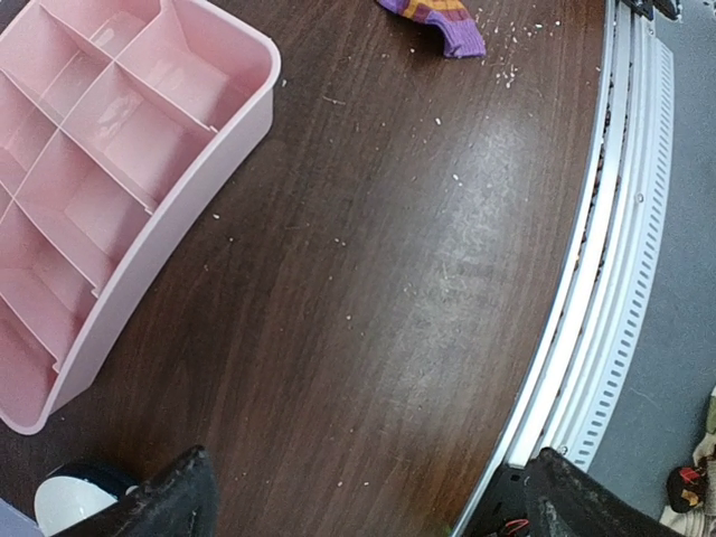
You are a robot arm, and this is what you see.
**Which direction along each gripper axis, and how far, to get the fingertips on the sock at (449, 16)? I need it in inches. Answer in a sentence.**
I'd say 2.8in right, 7.5in up and 11.7in forward.

**Next target the pink tray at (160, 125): what gripper-frame move gets the fingertips there? I need it in inches. Tell me briefly.**
6.7in left, 3.7in up and 8.6in forward, relative to the hand.

